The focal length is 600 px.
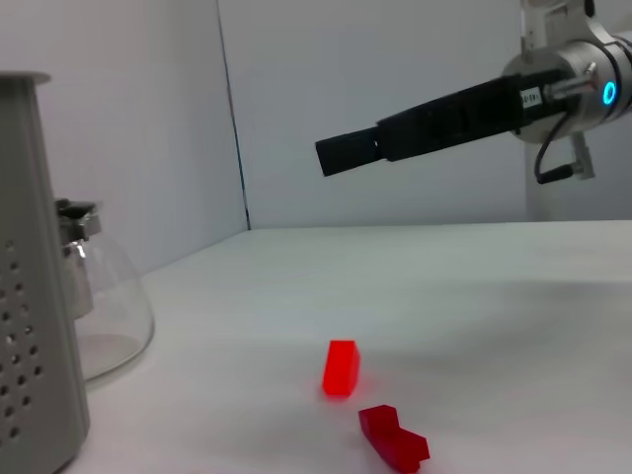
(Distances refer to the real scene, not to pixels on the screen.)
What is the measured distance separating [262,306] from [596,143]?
451mm

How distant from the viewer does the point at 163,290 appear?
2.047ft

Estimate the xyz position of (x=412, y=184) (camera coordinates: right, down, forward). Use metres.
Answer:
(0.135, -0.075, 0.794)

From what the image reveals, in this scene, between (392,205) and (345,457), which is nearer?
(345,457)

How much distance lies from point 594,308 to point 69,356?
1.144 feet

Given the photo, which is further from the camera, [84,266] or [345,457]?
[84,266]

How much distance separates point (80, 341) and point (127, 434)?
0.499 ft

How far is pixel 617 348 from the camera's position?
368mm

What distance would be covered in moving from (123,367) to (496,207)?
1.676 ft

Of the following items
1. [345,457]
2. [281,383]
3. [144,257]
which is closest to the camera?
[345,457]

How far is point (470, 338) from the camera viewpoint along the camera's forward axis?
1.342 ft

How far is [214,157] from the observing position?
82.9cm

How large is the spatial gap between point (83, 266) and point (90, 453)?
14.0cm

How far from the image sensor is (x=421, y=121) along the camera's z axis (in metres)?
0.299

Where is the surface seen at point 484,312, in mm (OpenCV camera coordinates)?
(130, 54, 451)

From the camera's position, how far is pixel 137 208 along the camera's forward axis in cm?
69.7

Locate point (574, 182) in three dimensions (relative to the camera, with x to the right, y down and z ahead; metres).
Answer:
(0.315, -0.070, 0.724)

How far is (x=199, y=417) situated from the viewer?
34.7 cm

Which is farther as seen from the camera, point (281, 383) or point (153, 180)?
point (153, 180)

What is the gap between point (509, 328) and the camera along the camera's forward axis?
1.371 ft

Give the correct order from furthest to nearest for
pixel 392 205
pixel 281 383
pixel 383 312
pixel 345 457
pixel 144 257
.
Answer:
pixel 392 205 → pixel 144 257 → pixel 383 312 → pixel 281 383 → pixel 345 457

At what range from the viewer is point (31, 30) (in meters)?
0.571

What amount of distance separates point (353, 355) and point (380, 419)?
61mm
